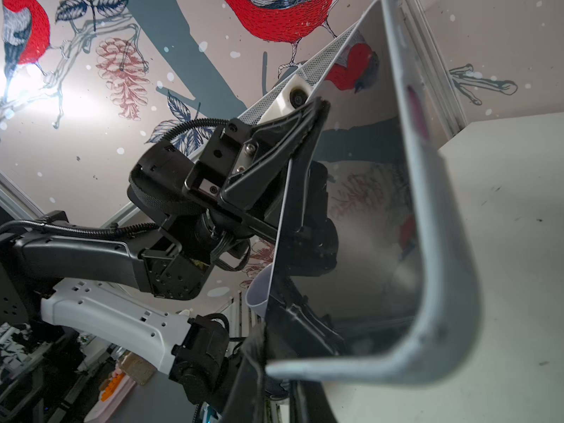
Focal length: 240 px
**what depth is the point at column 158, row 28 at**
~53.7 centimeters

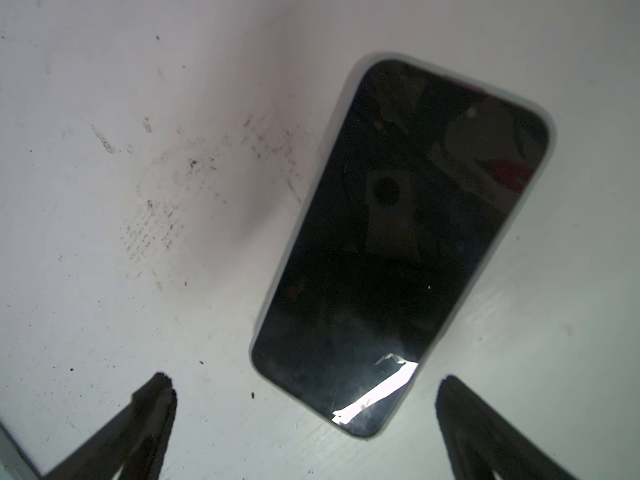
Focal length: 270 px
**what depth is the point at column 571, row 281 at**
~11.1 centimeters

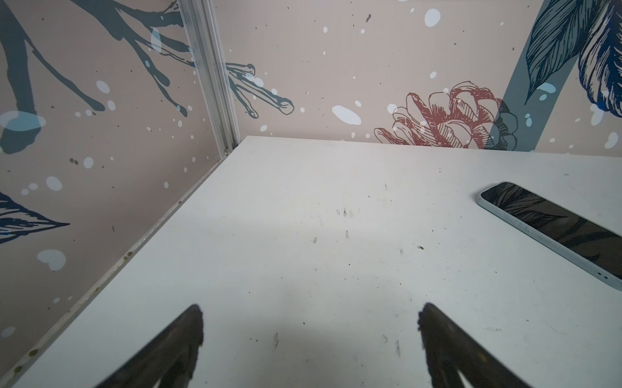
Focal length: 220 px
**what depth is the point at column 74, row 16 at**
~23.7 centimeters

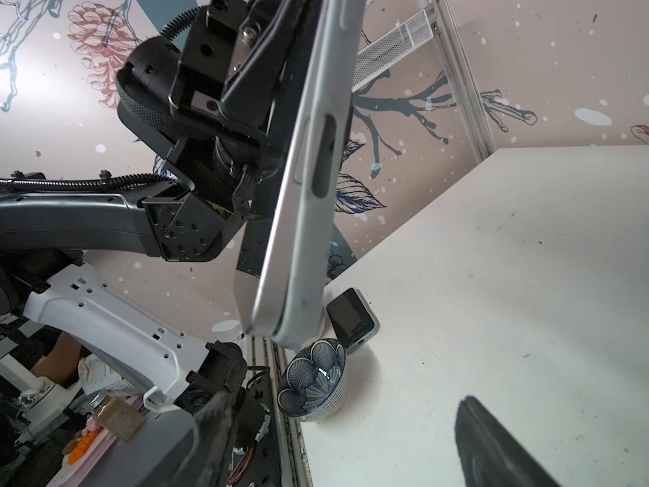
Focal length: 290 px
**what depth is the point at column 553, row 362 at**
~29.4 centimeters

